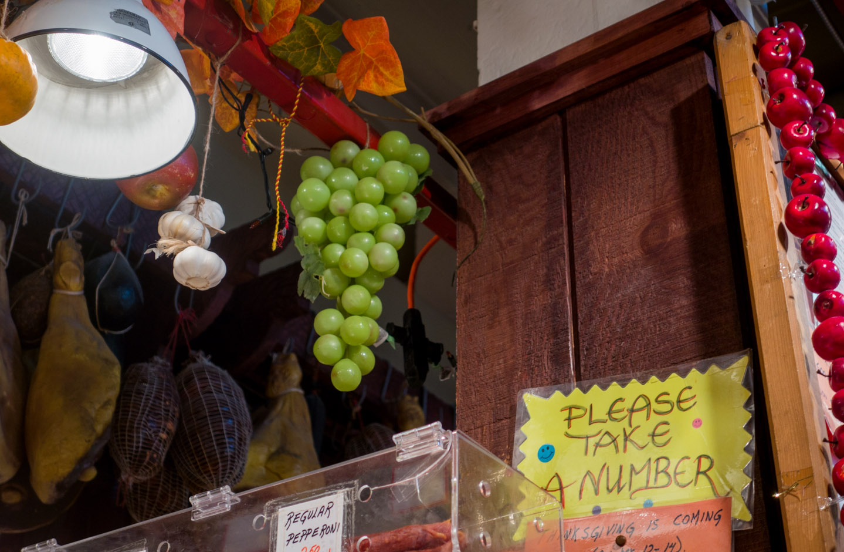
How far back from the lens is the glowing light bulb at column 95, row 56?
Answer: ~1.27 m
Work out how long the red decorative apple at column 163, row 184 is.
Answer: ~0.08 m
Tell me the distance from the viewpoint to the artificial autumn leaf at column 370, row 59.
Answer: ~1.41 m
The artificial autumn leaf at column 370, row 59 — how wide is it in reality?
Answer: ~0.08 m
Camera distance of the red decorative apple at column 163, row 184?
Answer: ~1.33 m
